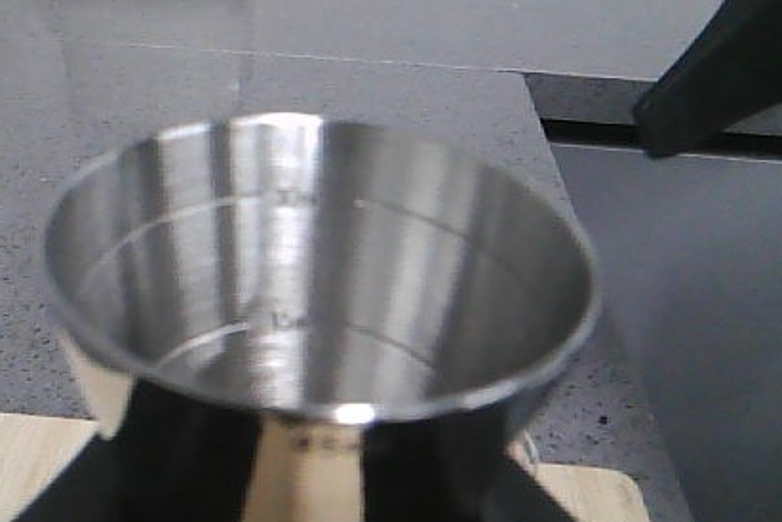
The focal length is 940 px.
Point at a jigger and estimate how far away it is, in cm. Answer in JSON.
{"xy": [316, 315], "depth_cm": 12.3}
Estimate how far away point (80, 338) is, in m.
0.074
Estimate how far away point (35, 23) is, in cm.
75.0
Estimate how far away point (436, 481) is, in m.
0.073
